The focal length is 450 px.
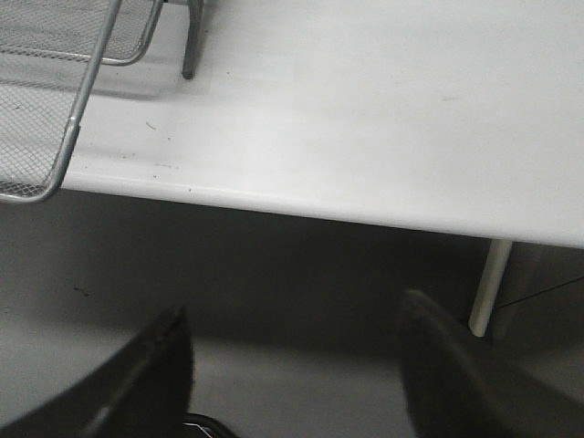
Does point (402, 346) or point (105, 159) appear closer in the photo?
point (402, 346)

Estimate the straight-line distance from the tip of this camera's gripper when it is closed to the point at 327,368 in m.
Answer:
0.993

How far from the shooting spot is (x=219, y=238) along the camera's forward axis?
1140 millimetres

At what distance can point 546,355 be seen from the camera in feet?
2.533

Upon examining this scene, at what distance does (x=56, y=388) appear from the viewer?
1.019 metres

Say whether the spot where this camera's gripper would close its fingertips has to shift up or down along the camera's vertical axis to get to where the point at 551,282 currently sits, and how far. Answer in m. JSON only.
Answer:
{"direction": "down", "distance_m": 0.091}

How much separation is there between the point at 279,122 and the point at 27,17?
26.5cm

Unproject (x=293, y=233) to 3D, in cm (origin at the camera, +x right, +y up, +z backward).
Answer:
(1.1, -6.3, -114.4)

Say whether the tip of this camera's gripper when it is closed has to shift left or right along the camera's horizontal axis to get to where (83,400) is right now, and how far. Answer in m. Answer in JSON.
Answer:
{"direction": "left", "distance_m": 0.035}

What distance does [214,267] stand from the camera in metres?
1.118

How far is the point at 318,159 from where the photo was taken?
0.393m

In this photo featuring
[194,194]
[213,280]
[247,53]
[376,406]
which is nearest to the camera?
[194,194]

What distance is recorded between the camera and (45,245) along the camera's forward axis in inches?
44.56

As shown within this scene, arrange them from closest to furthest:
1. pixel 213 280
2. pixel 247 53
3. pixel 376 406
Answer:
pixel 247 53, pixel 376 406, pixel 213 280

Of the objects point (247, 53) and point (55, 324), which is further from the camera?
point (55, 324)

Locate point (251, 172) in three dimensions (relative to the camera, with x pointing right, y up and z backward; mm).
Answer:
(-33, 31, -386)

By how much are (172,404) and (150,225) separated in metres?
1.099

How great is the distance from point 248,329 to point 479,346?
3.386 ft

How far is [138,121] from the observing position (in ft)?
1.312

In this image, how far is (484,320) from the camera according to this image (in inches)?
38.63

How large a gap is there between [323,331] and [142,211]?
54.2 cm

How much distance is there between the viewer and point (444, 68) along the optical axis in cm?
43.2

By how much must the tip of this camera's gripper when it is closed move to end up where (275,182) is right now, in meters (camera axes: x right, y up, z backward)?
(-0.015, 0.055, -0.267)

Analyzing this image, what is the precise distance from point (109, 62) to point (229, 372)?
32.92 inches

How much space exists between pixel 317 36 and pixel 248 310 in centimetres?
77.8

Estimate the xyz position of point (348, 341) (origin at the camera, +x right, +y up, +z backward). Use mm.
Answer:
(140, -316, -1067)

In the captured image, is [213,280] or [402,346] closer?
[402,346]
